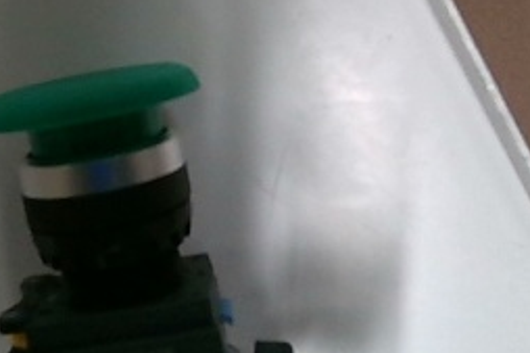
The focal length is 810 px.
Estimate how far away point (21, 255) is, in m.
0.186
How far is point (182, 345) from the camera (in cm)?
13.3
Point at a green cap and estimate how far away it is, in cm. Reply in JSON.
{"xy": [97, 113], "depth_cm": 13.2}
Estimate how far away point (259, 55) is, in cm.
19.8
